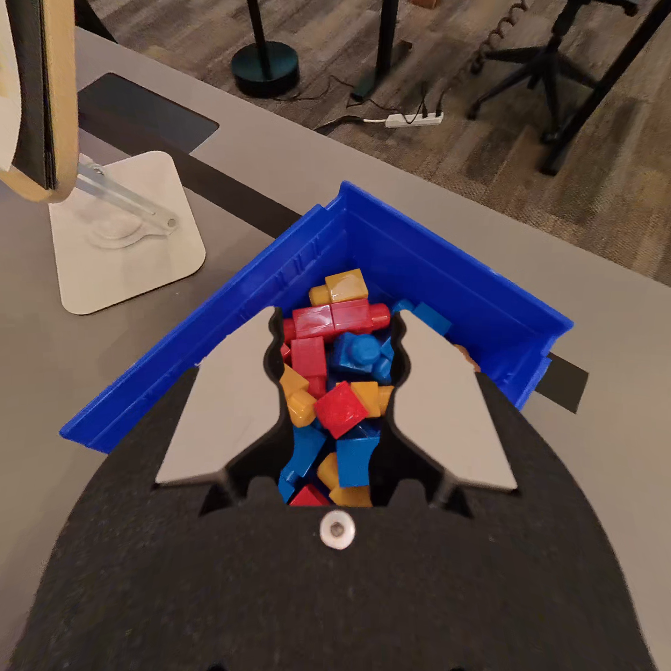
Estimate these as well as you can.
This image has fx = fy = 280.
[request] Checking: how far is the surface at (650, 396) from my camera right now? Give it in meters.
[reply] About 0.277 m.
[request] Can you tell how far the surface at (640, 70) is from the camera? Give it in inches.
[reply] About 62.2 in.
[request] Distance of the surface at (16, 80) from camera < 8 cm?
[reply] No.
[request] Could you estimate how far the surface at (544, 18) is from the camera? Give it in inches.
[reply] About 69.9 in.
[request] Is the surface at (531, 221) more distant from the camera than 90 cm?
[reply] Yes.
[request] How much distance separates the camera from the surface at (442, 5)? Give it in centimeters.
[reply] About 184.8 cm.
